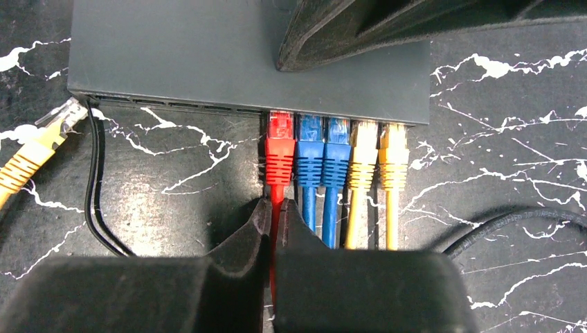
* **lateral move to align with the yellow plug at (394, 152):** 6 cm right.
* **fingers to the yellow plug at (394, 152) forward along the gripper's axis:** 2 cm.
